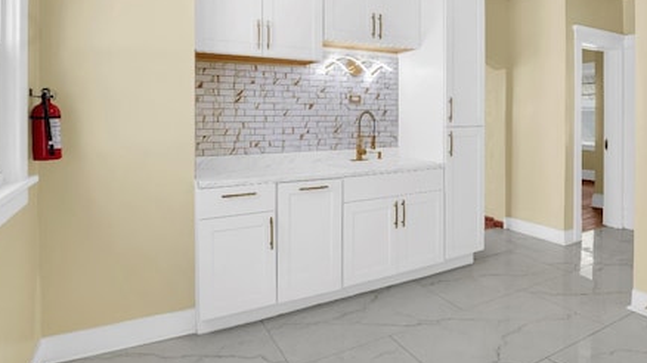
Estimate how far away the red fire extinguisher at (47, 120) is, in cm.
202.7
